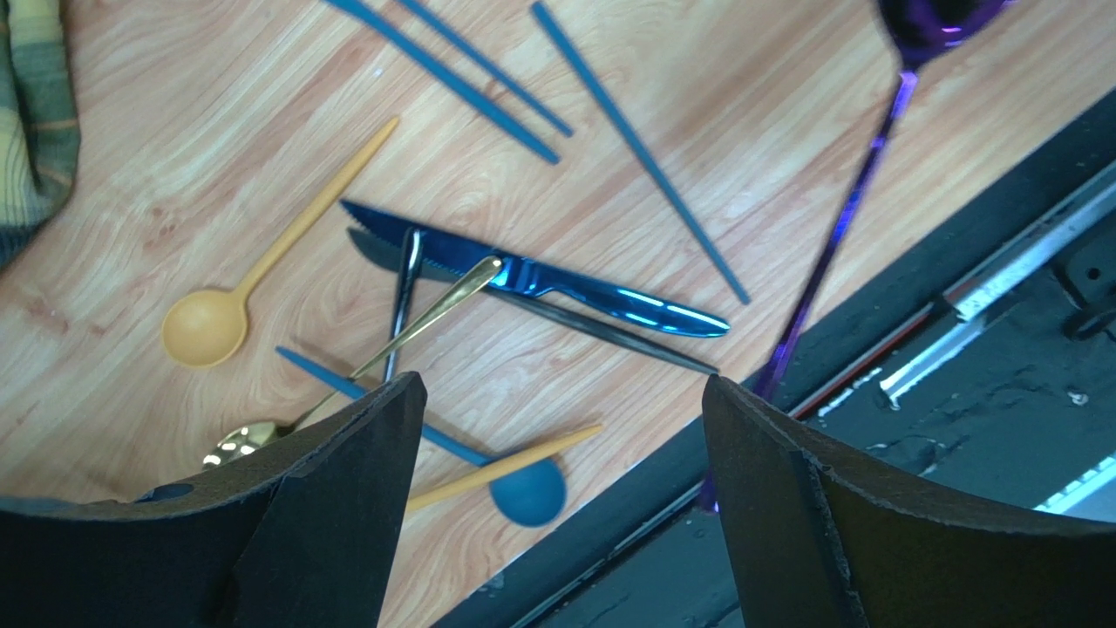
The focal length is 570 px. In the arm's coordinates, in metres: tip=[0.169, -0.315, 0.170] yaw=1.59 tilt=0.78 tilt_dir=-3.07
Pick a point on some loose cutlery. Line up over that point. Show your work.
Loose cutlery: at (524, 275)
Going straight down, the gripper lands at: (580, 328)
Error right in the picture ≈ -0.029 m
Error up in the picture ≈ 0.028 m
Picture right, in the arm's axes = (cos(yaw), sin(yaw)) = (cos(1.59), sin(1.59)) = (-0.019, 1.000)
Picture up, in the arm's axes = (-sin(yaw), cos(yaw)) = (-1.000, -0.019)
Move = error right × picture right + error up × picture up = -0.029 × (-0.019, 1.000) + 0.028 × (-1.000, -0.019) = (-0.027, -0.030) m
New position = tip + move = (0.169, -0.315) + (-0.027, -0.030) = (0.142, -0.345) m
Distance to move = √((-0.027)² + (-0.030)²) = 0.040 m
Lined up before moving (within 0.02 m)? 0.040 ≥ 0.02, so no
